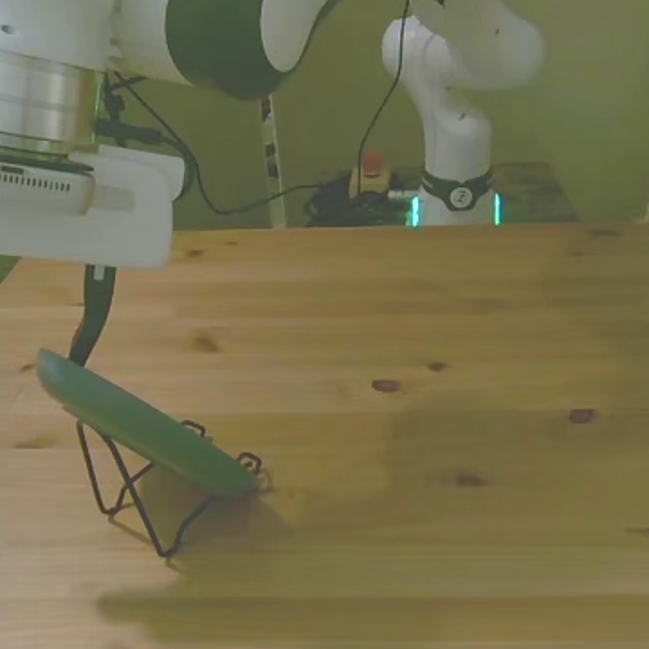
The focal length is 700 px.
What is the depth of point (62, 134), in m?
0.424
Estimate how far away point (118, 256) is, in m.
0.473
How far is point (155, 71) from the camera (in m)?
0.481
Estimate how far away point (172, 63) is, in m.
0.460
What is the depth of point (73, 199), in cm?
45.3
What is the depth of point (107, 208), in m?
0.462
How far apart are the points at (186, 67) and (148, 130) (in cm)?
5.1
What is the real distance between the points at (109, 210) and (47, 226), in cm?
3.9
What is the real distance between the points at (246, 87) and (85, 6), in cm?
10.5
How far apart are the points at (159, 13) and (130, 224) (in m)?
0.136
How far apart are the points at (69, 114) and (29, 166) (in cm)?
4.7
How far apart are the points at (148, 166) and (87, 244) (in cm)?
6.5
